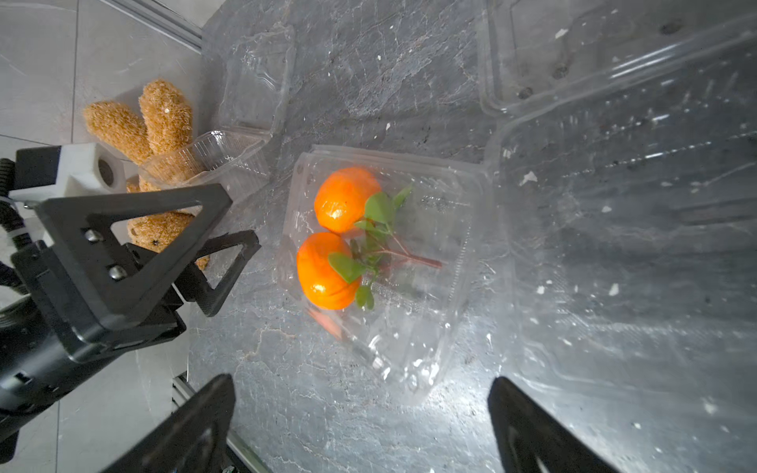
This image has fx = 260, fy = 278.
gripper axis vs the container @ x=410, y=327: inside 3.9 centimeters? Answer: no
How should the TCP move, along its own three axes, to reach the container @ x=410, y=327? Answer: right by 3.9 centimeters / down by 8.6 centimeters / forward by 11.6 centimeters
